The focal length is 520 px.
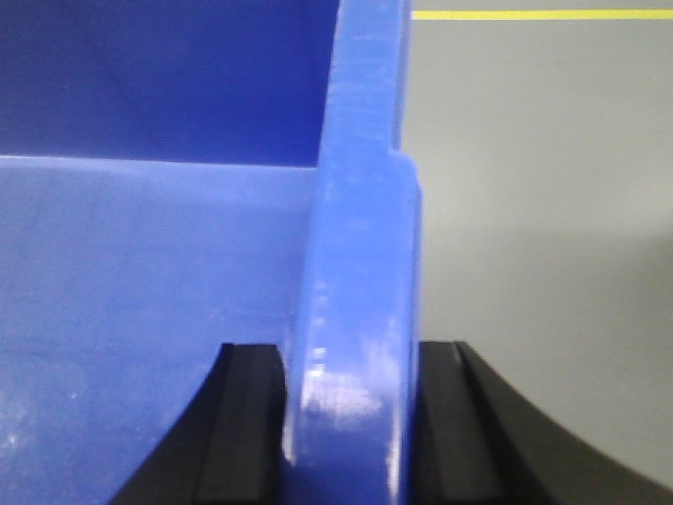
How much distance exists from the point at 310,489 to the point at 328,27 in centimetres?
18.5

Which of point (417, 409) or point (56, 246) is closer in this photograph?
point (417, 409)

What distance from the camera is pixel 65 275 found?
0.296 metres

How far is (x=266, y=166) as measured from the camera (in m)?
0.317

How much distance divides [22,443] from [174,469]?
234mm

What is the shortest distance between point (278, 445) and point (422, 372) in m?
0.031

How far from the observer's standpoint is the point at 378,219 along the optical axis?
107 millimetres

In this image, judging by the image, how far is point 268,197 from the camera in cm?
30.9

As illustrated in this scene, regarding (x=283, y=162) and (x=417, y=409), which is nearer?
(x=417, y=409)

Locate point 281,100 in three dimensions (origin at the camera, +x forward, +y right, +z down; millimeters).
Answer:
(264, -27, -69)

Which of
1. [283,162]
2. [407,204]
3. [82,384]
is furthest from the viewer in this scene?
[283,162]

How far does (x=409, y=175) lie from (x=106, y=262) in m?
0.238

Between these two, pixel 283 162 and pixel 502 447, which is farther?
pixel 283 162

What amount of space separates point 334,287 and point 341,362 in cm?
1.5

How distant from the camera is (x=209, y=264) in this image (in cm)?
29.1

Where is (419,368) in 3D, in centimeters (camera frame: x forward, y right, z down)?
(10.3, 1.6, 2.6)

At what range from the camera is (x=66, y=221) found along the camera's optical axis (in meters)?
0.311

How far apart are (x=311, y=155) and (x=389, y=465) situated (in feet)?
0.763

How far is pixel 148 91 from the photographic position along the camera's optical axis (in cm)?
26.4

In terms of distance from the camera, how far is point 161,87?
0.261m

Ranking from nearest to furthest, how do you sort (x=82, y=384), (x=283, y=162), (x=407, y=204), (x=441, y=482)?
(x=441, y=482) → (x=407, y=204) → (x=82, y=384) → (x=283, y=162)

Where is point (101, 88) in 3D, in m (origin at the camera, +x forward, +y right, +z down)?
(0.265, -0.118, -0.074)

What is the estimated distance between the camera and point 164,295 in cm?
28.6
